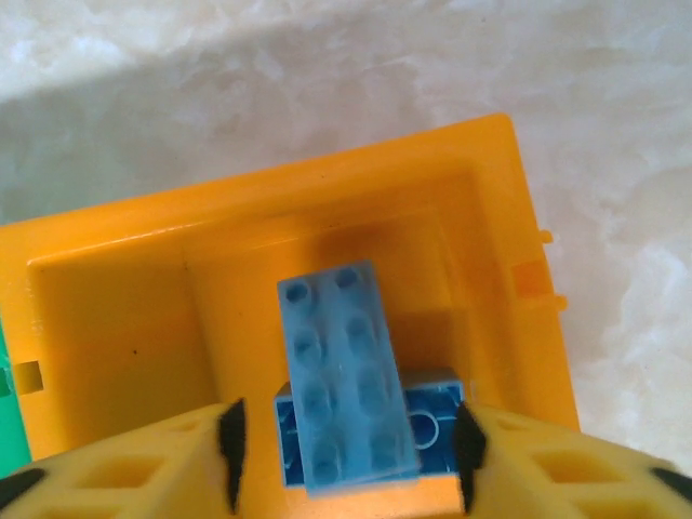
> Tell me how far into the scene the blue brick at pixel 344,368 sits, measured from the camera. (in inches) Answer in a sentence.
The depth of the blue brick at pixel 344,368 is 4.9 inches.
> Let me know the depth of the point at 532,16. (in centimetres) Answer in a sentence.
The point at 532,16 sits 15.9 centimetres from the camera.
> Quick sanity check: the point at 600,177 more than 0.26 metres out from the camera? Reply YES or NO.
NO
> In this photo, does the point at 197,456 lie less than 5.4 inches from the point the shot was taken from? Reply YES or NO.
YES
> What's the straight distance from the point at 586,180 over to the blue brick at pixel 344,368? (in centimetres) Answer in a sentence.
In the real scene, the point at 586,180 and the blue brick at pixel 344,368 are separated by 11.6 centimetres, point to point.
